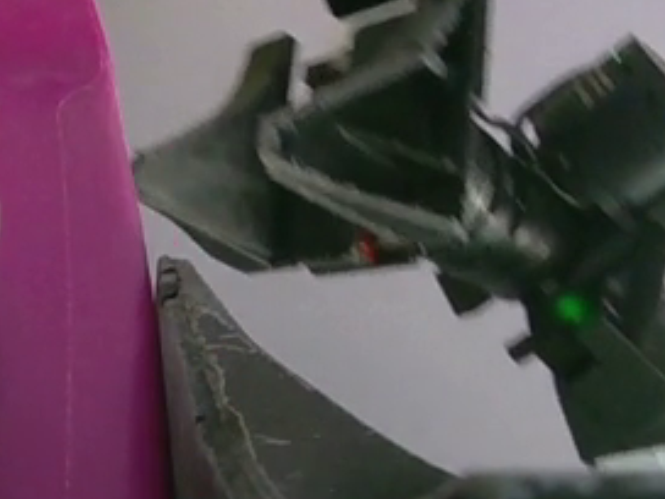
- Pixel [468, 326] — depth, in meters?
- about 0.881 meters
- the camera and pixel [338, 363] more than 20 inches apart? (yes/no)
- yes
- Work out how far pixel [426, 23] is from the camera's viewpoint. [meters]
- about 0.383 meters
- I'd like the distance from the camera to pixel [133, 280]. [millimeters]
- about 137 millimeters
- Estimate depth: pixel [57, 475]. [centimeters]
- about 11.4 centimeters
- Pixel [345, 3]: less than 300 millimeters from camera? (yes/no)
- no
